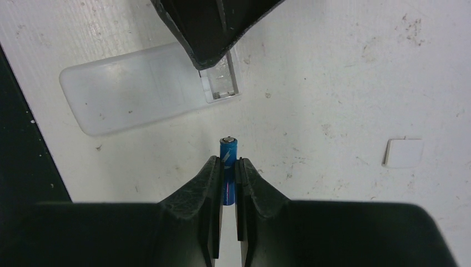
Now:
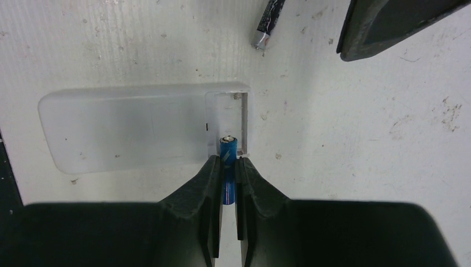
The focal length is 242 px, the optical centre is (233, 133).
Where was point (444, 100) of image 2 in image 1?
[403, 17]
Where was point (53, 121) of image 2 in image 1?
[73, 90]
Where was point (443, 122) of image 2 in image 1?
[408, 38]
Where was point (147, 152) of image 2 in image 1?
[154, 104]
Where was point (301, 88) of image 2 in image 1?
[274, 29]
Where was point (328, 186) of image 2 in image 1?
[319, 116]
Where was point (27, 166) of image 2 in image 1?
[58, 140]
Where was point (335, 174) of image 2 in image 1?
[322, 104]
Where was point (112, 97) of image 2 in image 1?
[116, 61]
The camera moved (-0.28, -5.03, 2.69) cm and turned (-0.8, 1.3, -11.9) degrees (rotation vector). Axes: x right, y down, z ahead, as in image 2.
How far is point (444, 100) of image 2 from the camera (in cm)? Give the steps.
In image 1: (403, 17)
Lens distortion: small
Without the rotation = (403, 17) rotated by (0.8, -1.3, 11.9) degrees = (416, 51)
Shift in y = 51 - 100 = -49 px
Pixels from centre = 51 - 133 = -82 px
Depth = (focal length × move down - pixels from centre × move ahead) / shift = (242 × (-5.03) - (-82) × 2.69) / (-49) = (-1217.26 - (-220.58)) / (-49) = -996.68 / (-49) = 20.3 cm
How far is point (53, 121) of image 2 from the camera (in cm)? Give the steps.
In image 1: (73, 90)
Lens distortion: small
Without the rotation = (73, 90) rotated by (0.8, -1.3, 11.9) degrees = (77, 53)
Shift in y = 53 - 121 = -68 px
Pixels from centre = 53 - 133 = -80 px
Depth = (focal length × move down - pixels from centre × move ahead) / shift = (242 × (-5.03) - (-80) × 2.69) / (-68) = (-1217.26 - (-215.2)) / (-68) = -1002.06 / (-68) = 14.7 cm
